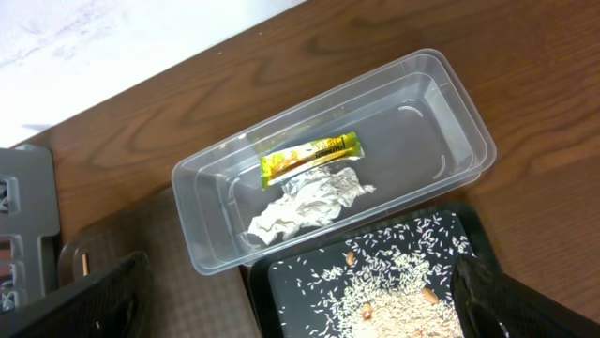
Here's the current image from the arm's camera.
Quick one: fingertip distance to the black tray at pixel x=305, y=252, in mm? 310 millimeters
